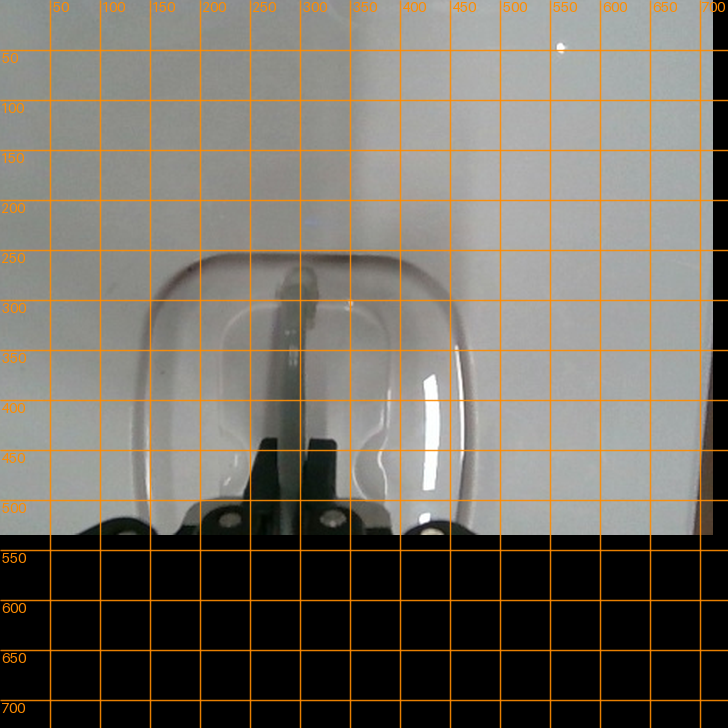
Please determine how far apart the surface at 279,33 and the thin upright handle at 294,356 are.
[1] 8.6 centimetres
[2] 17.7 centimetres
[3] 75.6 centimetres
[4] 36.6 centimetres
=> [1] 8.6 centimetres
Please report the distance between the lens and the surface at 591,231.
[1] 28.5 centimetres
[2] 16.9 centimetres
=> [2] 16.9 centimetres
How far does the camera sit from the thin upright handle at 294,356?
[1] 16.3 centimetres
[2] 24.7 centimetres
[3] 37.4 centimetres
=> [1] 16.3 centimetres
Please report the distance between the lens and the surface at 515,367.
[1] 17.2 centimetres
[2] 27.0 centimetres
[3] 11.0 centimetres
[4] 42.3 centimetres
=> [1] 17.2 centimetres
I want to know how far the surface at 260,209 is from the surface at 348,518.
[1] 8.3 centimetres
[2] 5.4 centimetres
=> [1] 8.3 centimetres
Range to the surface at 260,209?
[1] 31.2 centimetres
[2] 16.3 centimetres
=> [2] 16.3 centimetres
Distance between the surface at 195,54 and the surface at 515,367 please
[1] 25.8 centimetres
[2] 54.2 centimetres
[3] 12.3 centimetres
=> [3] 12.3 centimetres
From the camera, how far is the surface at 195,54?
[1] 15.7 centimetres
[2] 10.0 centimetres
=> [1] 15.7 centimetres
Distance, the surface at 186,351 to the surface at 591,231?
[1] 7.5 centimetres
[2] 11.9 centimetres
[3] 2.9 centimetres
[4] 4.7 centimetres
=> [2] 11.9 centimetres
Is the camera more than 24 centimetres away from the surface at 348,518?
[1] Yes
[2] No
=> [2] No
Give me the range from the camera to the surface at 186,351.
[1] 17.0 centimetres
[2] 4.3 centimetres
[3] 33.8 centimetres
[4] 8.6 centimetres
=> [1] 17.0 centimetres
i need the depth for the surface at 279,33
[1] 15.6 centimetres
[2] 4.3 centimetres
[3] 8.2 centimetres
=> [1] 15.6 centimetres
